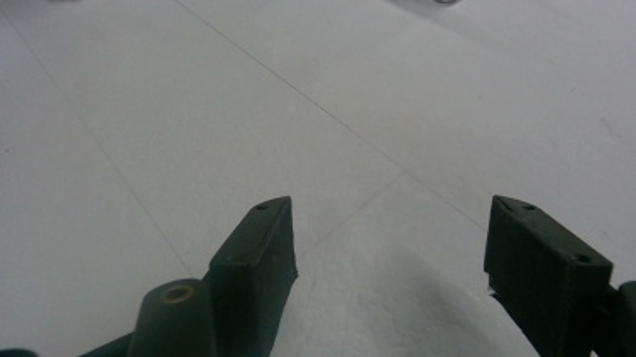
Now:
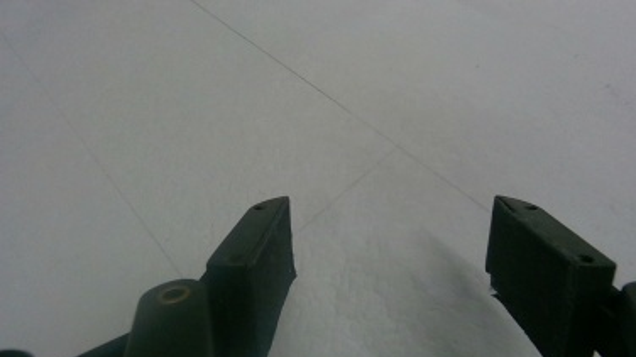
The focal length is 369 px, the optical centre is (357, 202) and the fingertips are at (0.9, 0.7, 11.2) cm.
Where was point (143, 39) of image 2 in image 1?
[168, 63]
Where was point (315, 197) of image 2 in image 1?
[327, 216]
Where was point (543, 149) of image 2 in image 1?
[541, 177]
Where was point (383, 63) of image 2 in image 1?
[392, 92]
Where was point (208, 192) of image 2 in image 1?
[227, 208]
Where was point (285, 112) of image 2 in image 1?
[299, 136]
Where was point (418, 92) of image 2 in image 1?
[425, 120]
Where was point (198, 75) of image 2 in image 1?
[219, 99]
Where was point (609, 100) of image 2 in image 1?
[603, 133]
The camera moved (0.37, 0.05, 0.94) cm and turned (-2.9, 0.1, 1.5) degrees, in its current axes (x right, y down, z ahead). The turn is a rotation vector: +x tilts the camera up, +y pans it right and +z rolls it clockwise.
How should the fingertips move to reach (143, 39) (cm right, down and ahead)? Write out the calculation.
Match in image 1: (168, 63)
Lens distortion: small
Without the rotation = (168, 63) rotated by (2.9, -0.1, -1.5) degrees = (159, 46)
Disparity in x = 159 - 143 = 16 px
Pixels from centre = 159 - 357 = -198 px
Depth = (focal length · move right - pixels from centre · move ahead) / disparity = (369 · 0.37 - (-198) · 0.94) / 16 = (136.53 - (-186.12)) / 16 = 322.65 / 16 = 20.2 cm
Right of the camera ≈ -11.9 cm
Down from the camera ≈ -9.0 cm
Offset = (right, down, depth) - fingertips = (-11.9, -9.0, 20.2) - (0.9, 0.7, 11.2) = (-12.8, -9.7, 9.0) cm
If I closed now, would that point be between the fingertips? no
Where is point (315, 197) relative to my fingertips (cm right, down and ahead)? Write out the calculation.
Match in image 1: (327, 216)
Lens distortion: small
Without the rotation = (327, 216) rotated by (2.9, -0.1, -1.5) degrees = (327, 198)
Disparity in x = 327 - 315 = 12 px
Pixels from centre = 327 - 357 = -30 px
Depth = (focal length · move right - pixels from centre · move ahead) / disparity = (369 · 0.37 - (-30) · 0.94) / 12 = (136.53 - (-28.2)) / 12 = 164.73 / 12 = 13.7 cm
Right of the camera = (x - centre x) · depth / focal length = (315 - 357) · 13.7 / 369 = -1.6 cm
Down from the camera = (y - centre y) · depth / focal length = (197 - 202) · 13.7 / 369 = -0.2 cm
Offset = (right, down, depth) - fingertips = (-1.6, -0.2, 13.7) - (0.9, 0.7, 11.2) = (-2.5, -0.9, 2.5) cm
If I closed now, would that point be between the fingertips? no
